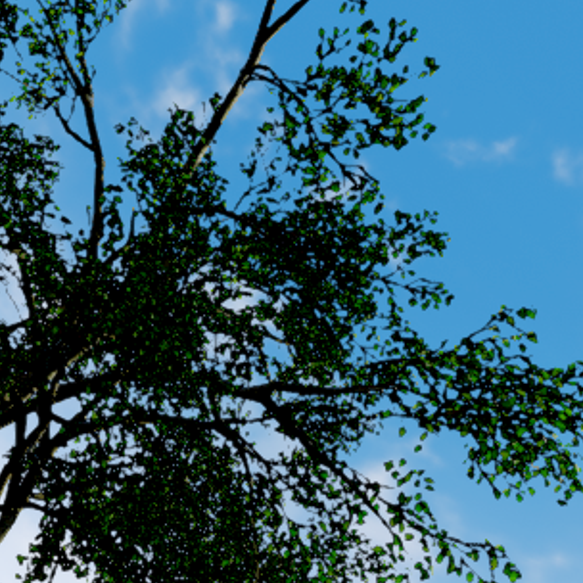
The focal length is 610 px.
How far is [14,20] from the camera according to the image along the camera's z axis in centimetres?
1062

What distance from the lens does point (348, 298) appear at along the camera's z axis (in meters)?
19.3

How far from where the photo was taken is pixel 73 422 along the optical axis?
8.16 m

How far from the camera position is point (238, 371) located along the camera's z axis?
13.0 m

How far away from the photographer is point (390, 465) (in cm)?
1329

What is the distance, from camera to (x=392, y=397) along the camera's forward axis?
47.0 feet

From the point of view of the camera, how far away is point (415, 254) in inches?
731

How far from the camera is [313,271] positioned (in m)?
19.1

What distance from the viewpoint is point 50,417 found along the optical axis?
8.85 metres
